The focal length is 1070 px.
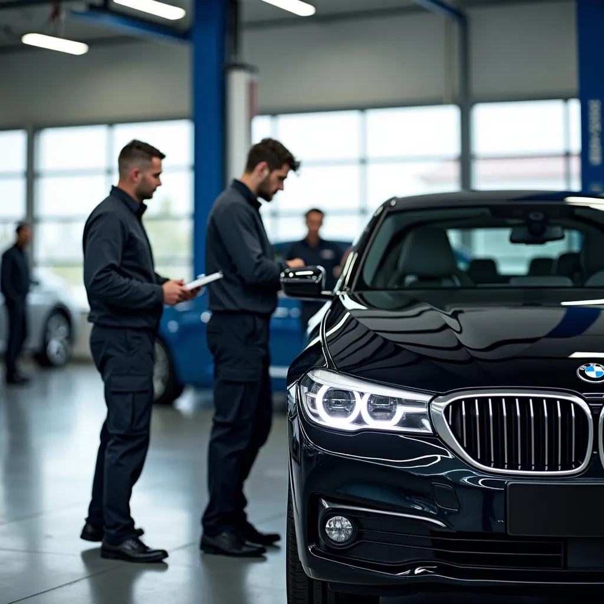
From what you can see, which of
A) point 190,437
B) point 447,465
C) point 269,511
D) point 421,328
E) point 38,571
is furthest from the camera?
point 190,437

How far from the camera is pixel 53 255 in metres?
18.6

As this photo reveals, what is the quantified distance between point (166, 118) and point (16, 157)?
3127mm

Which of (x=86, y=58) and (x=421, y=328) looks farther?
(x=86, y=58)

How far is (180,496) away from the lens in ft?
19.2

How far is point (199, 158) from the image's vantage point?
12.9m

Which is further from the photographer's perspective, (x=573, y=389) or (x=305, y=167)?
(x=305, y=167)

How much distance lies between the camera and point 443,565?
274 cm

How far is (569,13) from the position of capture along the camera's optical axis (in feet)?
49.4

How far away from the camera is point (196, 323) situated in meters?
9.62

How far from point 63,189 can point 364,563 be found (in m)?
16.3

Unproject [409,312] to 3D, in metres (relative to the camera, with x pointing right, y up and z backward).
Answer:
(0.35, -0.04, -3.49)

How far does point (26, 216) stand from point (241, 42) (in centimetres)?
576

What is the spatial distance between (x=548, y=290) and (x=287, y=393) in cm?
130

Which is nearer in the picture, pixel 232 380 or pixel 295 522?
pixel 295 522

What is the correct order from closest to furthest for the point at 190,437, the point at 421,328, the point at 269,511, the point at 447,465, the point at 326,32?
the point at 447,465, the point at 421,328, the point at 269,511, the point at 190,437, the point at 326,32

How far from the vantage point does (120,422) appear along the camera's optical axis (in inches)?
175

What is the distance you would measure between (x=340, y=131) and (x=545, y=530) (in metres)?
14.3

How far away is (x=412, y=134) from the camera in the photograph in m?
16.2

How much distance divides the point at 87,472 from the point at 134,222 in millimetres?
2667

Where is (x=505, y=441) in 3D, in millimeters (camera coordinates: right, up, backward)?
(517, -354, -2727)

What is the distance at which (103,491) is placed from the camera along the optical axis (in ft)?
15.4

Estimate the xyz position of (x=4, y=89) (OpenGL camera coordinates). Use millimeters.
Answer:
(-5161, 3688, -18641)
